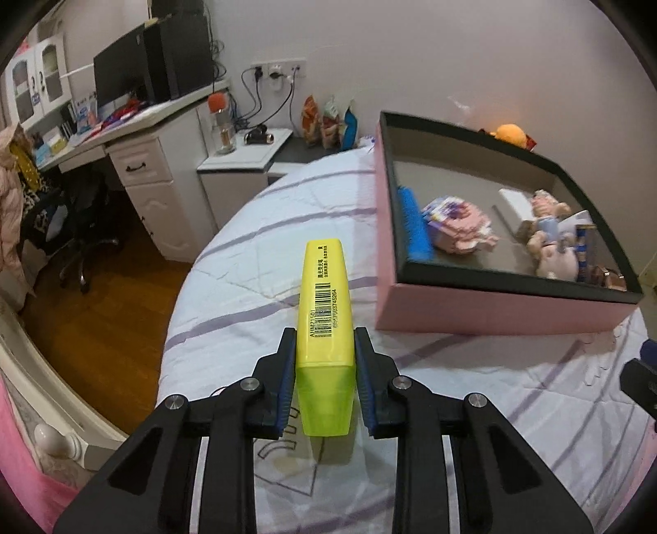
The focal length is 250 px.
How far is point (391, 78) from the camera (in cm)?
78.8
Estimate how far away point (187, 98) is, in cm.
66.7
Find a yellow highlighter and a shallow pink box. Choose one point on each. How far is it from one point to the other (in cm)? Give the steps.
Yellow highlighter: at (325, 330), depth: about 10.9 cm
Shallow pink box: at (491, 293), depth: about 10.5 cm
Offset across the image: about 8.5 cm
Depth offset = 10.9 - 10.5 = 0.4 cm
Straight-line distance = sqrt(offset across the image^2 + depth offset^2) = sqrt(8.5^2 + 0.4^2) = 8.5 cm
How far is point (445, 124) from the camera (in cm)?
23.8
